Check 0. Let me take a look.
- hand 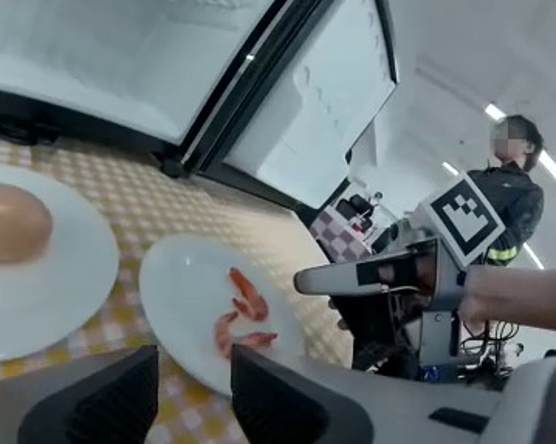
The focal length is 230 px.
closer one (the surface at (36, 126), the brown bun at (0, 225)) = brown bun at (0, 225)
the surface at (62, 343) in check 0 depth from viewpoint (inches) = 2.8
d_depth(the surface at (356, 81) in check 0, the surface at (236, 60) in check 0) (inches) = 6.8
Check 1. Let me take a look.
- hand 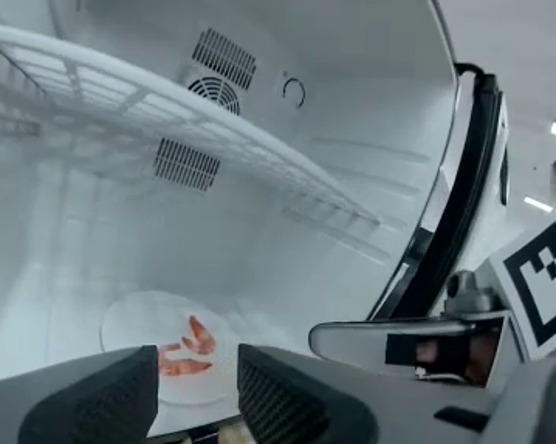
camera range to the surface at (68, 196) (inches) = 7.4
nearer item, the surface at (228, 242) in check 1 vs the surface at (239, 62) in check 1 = surface at (239, 62) in check 1
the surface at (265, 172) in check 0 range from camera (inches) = 13.4
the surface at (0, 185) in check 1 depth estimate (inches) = 3.1
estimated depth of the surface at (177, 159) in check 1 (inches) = 10.6
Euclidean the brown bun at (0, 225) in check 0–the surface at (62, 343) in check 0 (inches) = 2.6
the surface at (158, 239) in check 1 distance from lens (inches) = 11.1
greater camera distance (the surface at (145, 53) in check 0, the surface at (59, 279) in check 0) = surface at (145, 53) in check 0
